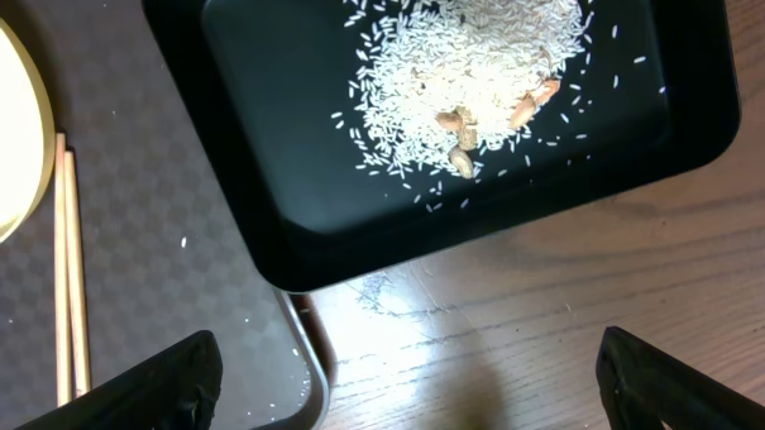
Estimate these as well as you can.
[request] Is the black tray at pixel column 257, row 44 rightward of where the gripper currently is?
[reply] No
[request] Camera distance of the black tray? (Unit: cm)
[reply] 23.9 centimetres
[request] Say whether the yellow plate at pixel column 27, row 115 is left of the gripper.
[reply] Yes
[request] How far does the hand have to reach forward to get level with the yellow plate? (Unit: cm)
[reply] 17.1 centimetres
